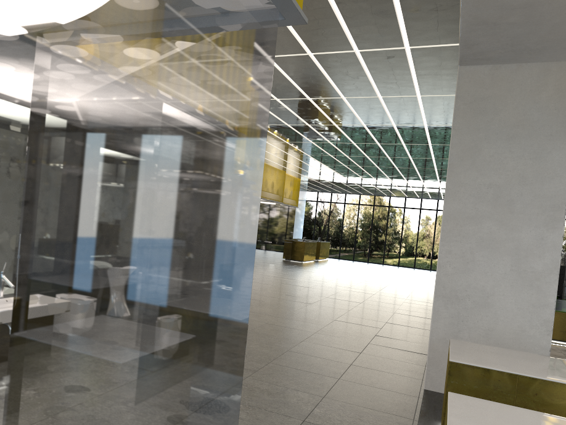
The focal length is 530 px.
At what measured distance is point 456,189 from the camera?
31.4ft

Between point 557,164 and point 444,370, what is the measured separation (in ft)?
11.9

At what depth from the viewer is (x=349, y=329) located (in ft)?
46.9

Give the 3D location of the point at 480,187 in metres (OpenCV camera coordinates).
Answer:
(3.06, -0.39, 9.49)

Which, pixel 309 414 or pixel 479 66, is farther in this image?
pixel 479 66

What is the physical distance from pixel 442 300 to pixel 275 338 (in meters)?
3.76

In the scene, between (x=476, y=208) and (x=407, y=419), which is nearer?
(x=407, y=419)

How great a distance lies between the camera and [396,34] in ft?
32.1

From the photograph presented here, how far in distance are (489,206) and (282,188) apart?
24569mm

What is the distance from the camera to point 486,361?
6.72 m

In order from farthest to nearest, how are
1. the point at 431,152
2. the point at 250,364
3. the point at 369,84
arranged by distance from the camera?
the point at 431,152
the point at 369,84
the point at 250,364

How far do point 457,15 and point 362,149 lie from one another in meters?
14.1

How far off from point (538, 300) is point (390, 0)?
5035 millimetres

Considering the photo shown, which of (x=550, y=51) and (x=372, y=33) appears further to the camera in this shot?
(x=372, y=33)

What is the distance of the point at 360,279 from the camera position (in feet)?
100

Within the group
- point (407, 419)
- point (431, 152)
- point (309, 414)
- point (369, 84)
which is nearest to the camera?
point (309, 414)

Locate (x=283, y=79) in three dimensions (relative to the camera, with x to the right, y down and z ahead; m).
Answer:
(0.00, -3.12, 12.87)

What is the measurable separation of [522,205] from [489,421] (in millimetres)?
5577

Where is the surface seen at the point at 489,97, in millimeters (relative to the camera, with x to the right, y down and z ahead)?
(3187, -1822, 9528)

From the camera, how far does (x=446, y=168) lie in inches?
1069

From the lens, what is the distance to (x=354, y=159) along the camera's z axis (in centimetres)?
2627

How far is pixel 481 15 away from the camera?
751 cm

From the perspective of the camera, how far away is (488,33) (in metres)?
8.16
